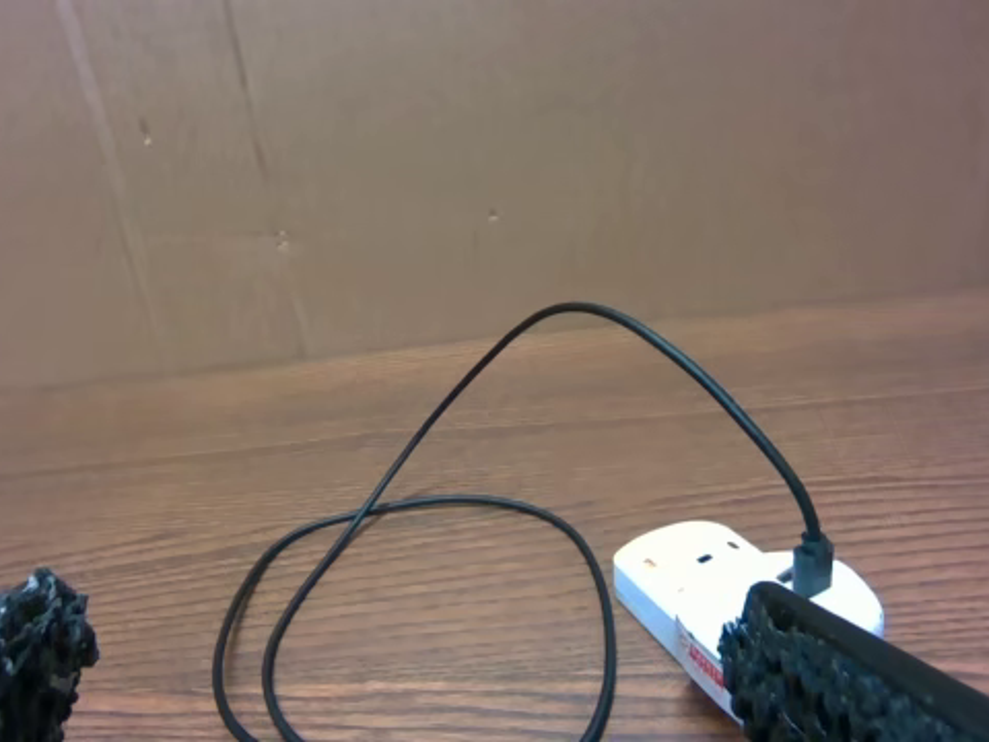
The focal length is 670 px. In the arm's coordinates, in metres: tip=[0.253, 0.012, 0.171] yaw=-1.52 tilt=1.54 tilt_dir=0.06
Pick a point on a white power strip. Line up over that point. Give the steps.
White power strip: pixel (691, 567)
Where the gripper would land: below the image
Offset right in the image ≈ 0.100 m
Offset up in the image ≈ 0.160 m
Image right, in the arm's axes = (cos(yaw), sin(yaw)) = (cos(-1.52), sin(-1.52)) = (0.051, -0.999)
Image up, in the arm's axes = (-sin(yaw), cos(yaw)) = (0.999, 0.051)
Move = offset right · image right + offset up · image up = 0.100 · (0.051, -0.999) + 0.160 · (0.999, 0.051) = (0.165, -0.092) m
Goal = tip + move = (0.253, 0.012) + (0.165, -0.092) = (0.418, -0.080) m
Distance to move = √(0.165² + (-0.092)²) = 0.189 m
Lined up before the move (within 0.02 m)? 0.189 ≥ 0.02, so no
